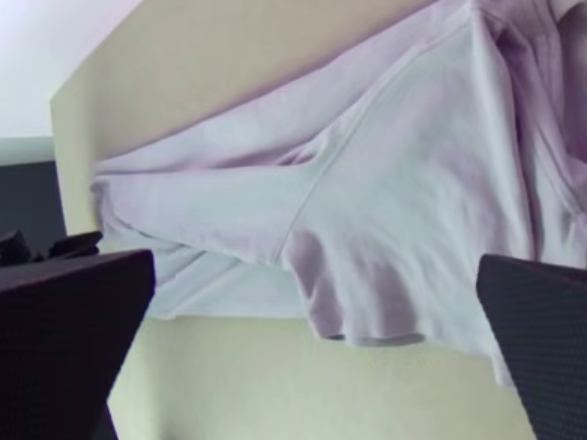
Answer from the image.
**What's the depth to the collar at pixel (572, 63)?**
Maybe 20.4 centimetres.

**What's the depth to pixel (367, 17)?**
Maybe 29.9 centimetres.

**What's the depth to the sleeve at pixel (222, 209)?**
Maybe 44.1 centimetres.

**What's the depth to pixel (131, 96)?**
Maybe 58.8 centimetres.

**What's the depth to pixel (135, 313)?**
Maybe 10.1 centimetres.

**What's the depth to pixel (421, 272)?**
Maybe 29.7 centimetres.

